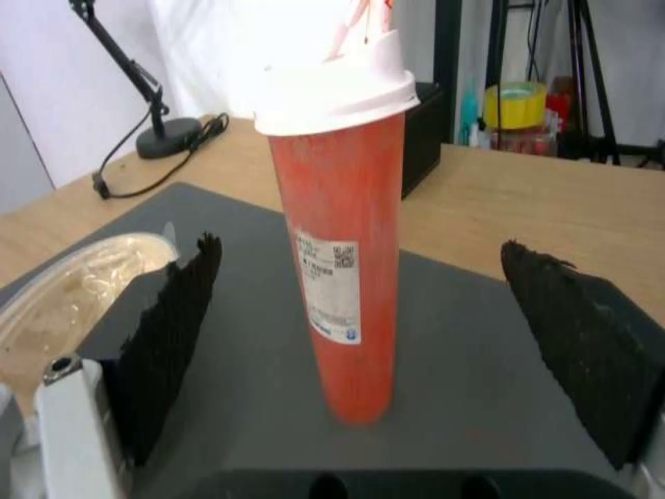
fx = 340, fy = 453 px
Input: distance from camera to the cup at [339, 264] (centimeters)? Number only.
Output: 18.7
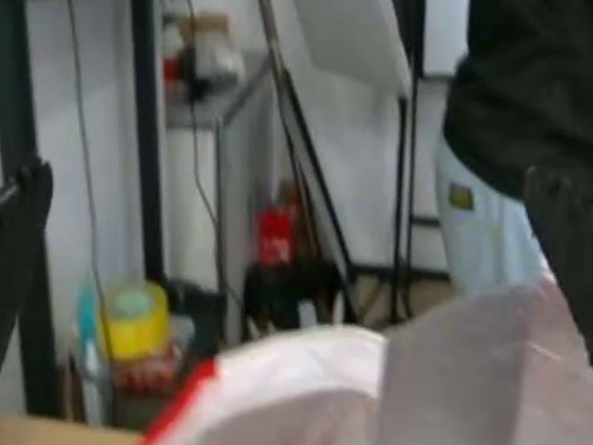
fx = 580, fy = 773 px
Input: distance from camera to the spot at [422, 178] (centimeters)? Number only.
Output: 271.3
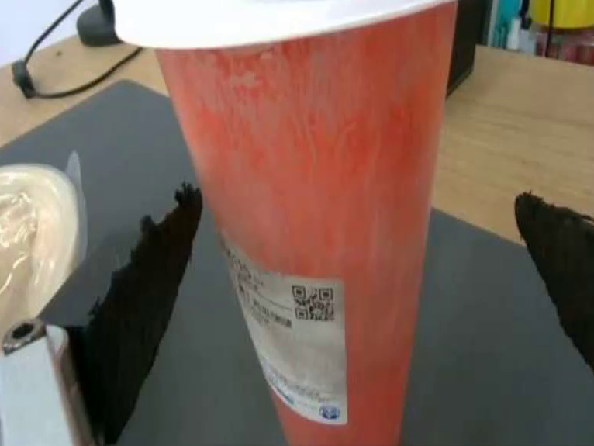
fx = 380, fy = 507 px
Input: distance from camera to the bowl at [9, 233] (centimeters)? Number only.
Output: 26.5
